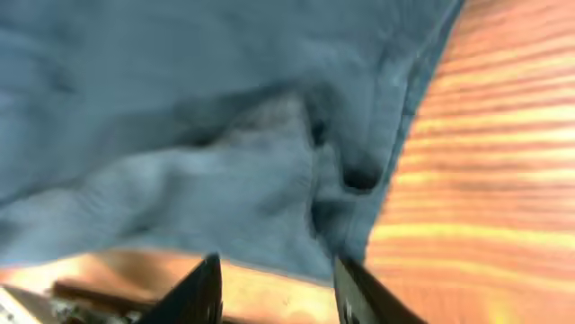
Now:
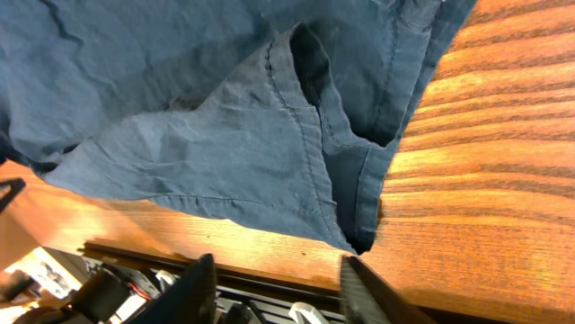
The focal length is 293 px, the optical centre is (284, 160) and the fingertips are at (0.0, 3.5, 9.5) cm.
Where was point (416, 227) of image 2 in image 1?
[391, 285]
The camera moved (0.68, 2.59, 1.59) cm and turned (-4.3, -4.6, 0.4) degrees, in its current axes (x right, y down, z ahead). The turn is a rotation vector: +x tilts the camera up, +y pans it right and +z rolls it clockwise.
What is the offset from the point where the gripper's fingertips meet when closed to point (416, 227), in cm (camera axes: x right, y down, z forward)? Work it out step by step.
Match in image 1: (391, 285)
Lens distortion: small
With the camera's turn undone = (391, 285) rotated by (4.3, 4.6, -0.4) degrees = (416, 263)
Parallax in y = 263 - 227 = 36 px
Pixels from centre = 263 - 160 = 103 px
Depth = (focal length * move down - pixels from centre * move ahead) / parallax = (293 * 2.59 - 103 * 1.59) / 36 = (758.87 - 163.77) / 36 = 595.1 / 36 = 16.5 cm
Right of the camera = (x - centre x) * depth / focal length = (416 - 284) * 16.5 / 293 = 7.4 cm
Down from the camera = (y - centre y) * depth / focal length = (227 - 160) * 16.5 / 293 = 3.8 cm
Offset = (right, down, depth) - fingertips = (7.4, 3.8, 16.5) - (0.0, 3.5, 9.5) = (7.4, 0.3, 7.0) cm
Is that point where the fingertips would close? no
